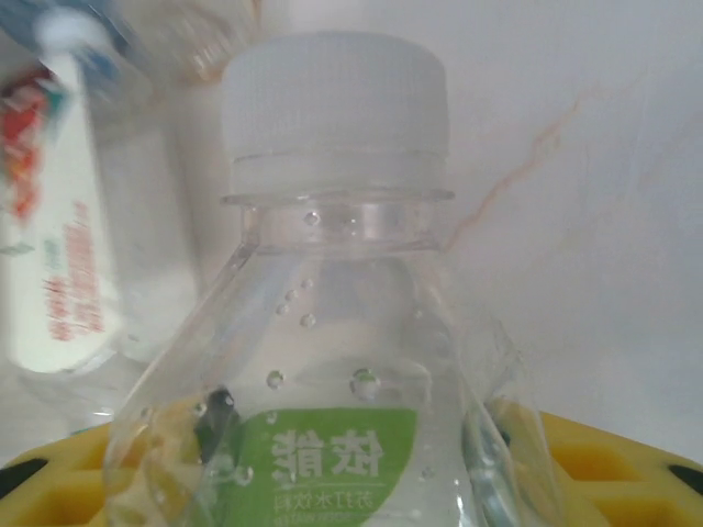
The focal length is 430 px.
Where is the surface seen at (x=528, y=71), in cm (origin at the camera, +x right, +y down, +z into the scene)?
(8.6, -9.1, 20.4)

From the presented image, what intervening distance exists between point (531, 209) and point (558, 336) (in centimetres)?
5.6

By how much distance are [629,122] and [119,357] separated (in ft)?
0.751

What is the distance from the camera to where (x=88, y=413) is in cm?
14.8

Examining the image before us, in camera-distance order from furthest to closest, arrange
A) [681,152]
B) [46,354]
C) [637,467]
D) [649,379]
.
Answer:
[681,152]
[649,379]
[46,354]
[637,467]

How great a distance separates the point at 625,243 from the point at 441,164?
0.085 m

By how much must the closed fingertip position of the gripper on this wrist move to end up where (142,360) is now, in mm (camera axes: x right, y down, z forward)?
(-76, 1, 60)

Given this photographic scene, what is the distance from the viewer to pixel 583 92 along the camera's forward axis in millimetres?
197

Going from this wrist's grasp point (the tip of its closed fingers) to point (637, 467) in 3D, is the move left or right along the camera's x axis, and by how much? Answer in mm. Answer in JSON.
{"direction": "right", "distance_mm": 42}

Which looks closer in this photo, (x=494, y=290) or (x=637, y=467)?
(x=637, y=467)

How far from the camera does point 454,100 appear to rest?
0.680 ft

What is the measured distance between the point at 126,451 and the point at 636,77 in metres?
0.239

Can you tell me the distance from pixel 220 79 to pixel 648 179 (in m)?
0.212

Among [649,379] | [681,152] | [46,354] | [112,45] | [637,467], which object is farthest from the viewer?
[112,45]

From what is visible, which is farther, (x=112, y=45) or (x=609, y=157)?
(x=112, y=45)

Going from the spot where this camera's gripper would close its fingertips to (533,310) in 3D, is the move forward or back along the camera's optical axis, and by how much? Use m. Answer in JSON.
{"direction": "forward", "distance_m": 0.085}

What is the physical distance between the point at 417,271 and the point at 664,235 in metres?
0.103

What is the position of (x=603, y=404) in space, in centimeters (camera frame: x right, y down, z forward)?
(9.7, 5.4, 16.3)

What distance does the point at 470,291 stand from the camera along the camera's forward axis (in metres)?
0.185

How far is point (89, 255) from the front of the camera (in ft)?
0.478

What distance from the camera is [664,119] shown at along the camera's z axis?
18.8 centimetres

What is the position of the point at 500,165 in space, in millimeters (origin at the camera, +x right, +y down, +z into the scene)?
(69, -45, 196)

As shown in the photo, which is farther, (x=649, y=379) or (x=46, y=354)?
(x=649, y=379)

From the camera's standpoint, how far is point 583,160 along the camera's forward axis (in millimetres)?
190

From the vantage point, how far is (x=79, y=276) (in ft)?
0.473

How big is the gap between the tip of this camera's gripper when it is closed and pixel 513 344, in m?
0.106

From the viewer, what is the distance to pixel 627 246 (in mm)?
179
